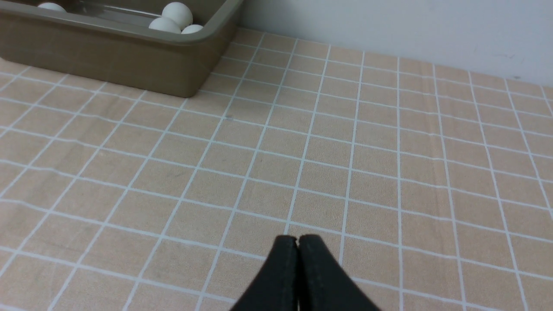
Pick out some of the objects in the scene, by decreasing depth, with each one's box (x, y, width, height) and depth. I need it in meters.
1. white ball: [162, 2, 31, 28], 0.512 m
2. white ball: [149, 17, 32, 17], 0.477 m
3. white ball: [181, 24, 22, 10], 0.475 m
4. brown storage bin: [0, 0, 242, 97], 0.382 m

